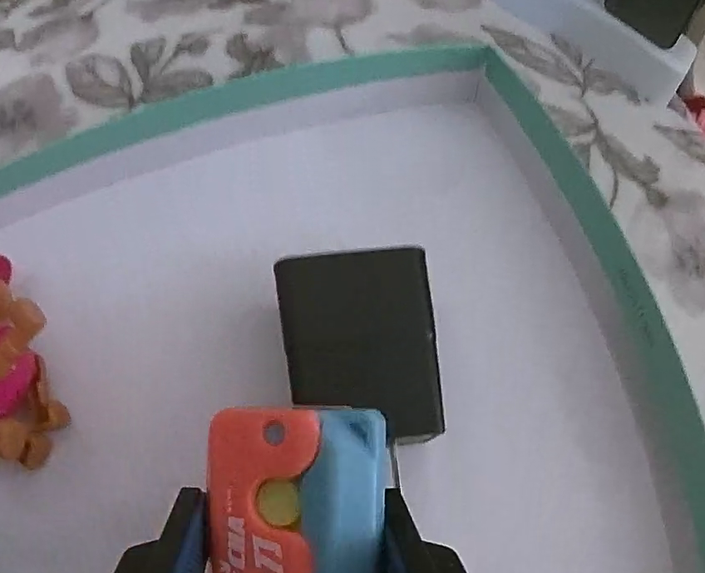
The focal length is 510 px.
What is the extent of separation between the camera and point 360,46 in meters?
0.224

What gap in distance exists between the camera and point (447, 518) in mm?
136

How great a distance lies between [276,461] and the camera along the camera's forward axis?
0.313ft

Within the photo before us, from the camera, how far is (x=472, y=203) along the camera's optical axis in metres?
0.185

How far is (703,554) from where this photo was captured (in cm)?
11.7

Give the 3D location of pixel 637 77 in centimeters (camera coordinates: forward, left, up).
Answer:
(22.4, -15.1, 11.4)

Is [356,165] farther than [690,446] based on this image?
Yes

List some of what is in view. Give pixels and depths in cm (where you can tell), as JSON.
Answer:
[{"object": "orange-and-blue case", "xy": [296, 548], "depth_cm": 8.9}, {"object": "white hub", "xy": [591, 24], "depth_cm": 22.2}, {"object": "teal-rimmed white box", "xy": [549, 116]}, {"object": "black block", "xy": [362, 340], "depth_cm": 12.9}]

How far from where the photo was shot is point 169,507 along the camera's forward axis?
0.134 m

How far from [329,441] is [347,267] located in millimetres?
54

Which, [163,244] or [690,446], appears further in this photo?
[163,244]

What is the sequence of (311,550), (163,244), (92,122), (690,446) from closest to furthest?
1. (311,550)
2. (690,446)
3. (163,244)
4. (92,122)

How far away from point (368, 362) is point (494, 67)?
13.4 centimetres

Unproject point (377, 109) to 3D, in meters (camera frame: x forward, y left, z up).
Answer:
(0.199, -0.011, 0.072)

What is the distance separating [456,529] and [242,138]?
0.157 meters

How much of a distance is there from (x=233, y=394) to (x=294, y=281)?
0.142ft

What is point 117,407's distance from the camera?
0.480 ft

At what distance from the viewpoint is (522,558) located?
5.17 inches
